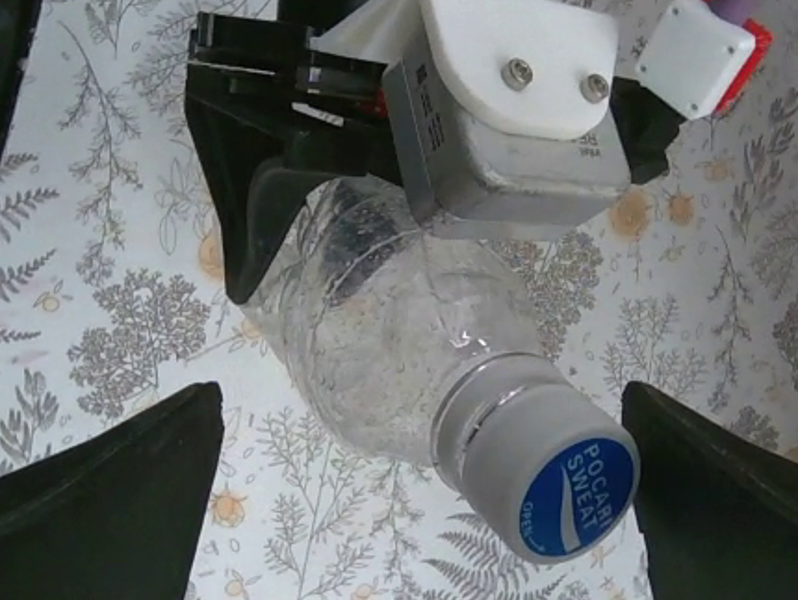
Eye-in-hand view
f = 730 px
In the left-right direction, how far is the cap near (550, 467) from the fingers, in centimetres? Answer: 2.3 cm to the right.
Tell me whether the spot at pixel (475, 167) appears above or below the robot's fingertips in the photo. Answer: Above.
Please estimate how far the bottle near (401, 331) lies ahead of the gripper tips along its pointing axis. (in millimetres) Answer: 14 mm.
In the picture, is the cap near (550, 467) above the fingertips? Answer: No.
